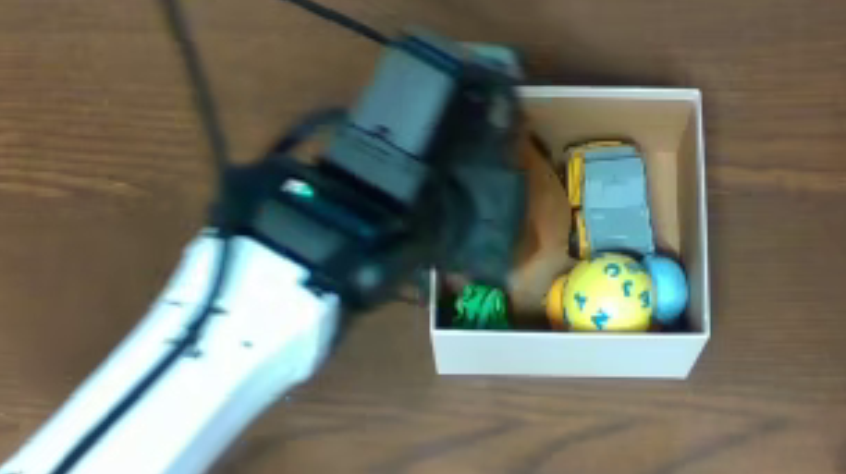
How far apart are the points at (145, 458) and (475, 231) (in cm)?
28.6
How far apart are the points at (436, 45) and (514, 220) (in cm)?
14.7
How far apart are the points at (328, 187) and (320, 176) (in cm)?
1.0
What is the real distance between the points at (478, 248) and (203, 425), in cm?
26.0
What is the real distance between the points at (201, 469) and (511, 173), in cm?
26.8
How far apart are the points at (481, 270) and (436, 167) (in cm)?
11.2
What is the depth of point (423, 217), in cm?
62.6
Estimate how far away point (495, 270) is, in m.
0.701
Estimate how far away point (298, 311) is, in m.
0.508
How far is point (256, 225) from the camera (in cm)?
52.9
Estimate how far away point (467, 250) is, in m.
0.706
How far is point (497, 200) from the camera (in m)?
0.696
